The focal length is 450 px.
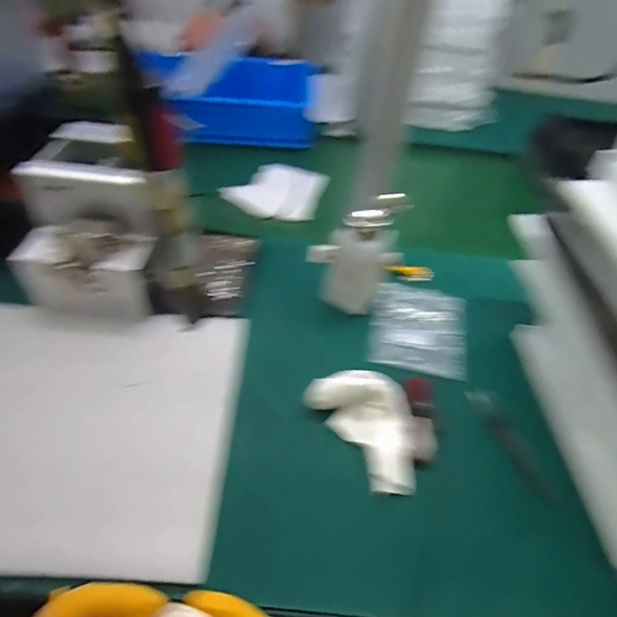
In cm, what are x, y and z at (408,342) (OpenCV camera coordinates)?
(11.6, 4.0, 51.9)

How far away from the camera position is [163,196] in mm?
322

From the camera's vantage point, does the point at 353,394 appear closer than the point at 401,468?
No

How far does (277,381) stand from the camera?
0.50 m

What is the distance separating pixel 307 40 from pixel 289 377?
0.72m

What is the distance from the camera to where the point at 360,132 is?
90.3 centimetres

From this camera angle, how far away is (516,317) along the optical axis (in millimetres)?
545

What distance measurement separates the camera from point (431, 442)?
0.42 m

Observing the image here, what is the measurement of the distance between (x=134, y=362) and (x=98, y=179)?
0.611 ft

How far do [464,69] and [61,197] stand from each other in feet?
2.41

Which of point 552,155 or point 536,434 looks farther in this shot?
point 552,155

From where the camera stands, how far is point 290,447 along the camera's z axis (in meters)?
0.43

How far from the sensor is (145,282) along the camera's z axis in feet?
1.56

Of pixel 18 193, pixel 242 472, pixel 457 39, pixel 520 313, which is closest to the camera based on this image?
pixel 242 472

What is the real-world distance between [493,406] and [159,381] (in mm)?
344

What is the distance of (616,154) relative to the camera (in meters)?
0.40

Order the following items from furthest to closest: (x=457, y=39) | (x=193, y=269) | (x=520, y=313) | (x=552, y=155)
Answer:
(x=552, y=155) > (x=457, y=39) > (x=520, y=313) > (x=193, y=269)

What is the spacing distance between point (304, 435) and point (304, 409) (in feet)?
0.08

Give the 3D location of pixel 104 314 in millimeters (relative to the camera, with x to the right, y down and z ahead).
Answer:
(-227, 7, 497)

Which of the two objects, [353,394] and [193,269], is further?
[353,394]

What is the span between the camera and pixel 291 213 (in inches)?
24.90

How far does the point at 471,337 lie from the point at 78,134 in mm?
517

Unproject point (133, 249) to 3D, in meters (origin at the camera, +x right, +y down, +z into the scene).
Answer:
(-0.184, -0.062, 0.469)
